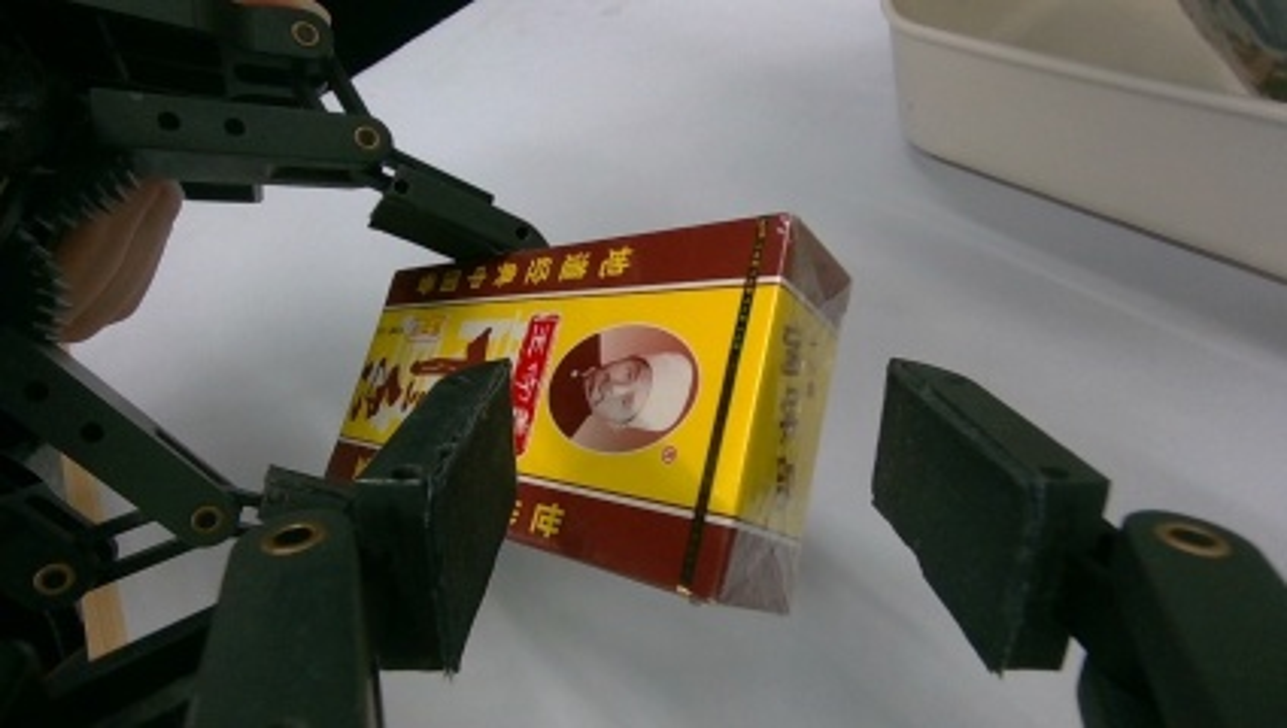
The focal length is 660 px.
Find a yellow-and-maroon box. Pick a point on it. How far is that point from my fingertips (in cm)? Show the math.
Where the fingertips would meet: pixel (694, 413), depth ≈ 11.2 cm
Yellow-and-maroon box: pixel (663, 329), depth ≈ 10.4 cm
Forward = object depth - fingertip depth = 10.4 - 11.2 = -0.8 cm
Right of the fingertips ≈ -0.5 cm
Down from the fingertips ≈ -1.4 cm
Total distance = √(forward² + right² + down²) = √((-0.8)² + (-0.5)² + (-1.4)²) = 1.7 cm
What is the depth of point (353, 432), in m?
0.158
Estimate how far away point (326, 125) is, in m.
0.128
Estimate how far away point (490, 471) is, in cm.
7.9
